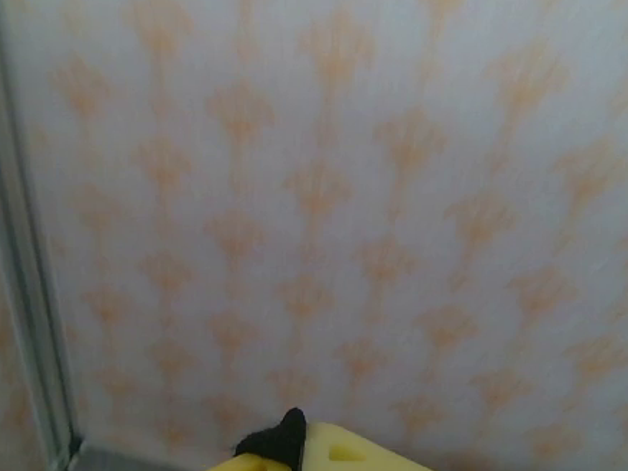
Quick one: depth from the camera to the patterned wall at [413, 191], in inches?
19.1 inches

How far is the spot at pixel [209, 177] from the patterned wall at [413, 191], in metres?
0.180 metres

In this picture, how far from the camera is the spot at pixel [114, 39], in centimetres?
45.4 centimetres

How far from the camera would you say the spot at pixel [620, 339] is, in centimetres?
52.6 centimetres

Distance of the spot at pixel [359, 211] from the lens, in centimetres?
50.3 centimetres

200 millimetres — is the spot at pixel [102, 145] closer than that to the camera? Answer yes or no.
No

